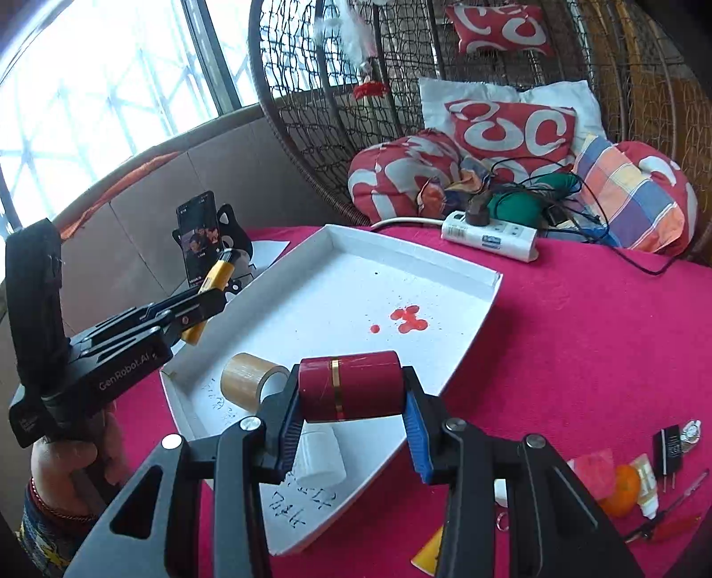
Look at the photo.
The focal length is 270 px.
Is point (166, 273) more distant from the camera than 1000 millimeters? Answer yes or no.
No.
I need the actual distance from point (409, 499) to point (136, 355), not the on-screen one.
19.4 centimeters.
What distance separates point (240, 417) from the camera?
23.8 centimeters.
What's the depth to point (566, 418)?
15.4 centimeters.
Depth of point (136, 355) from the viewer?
10.1 centimeters.
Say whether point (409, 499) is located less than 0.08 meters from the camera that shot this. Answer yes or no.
No.
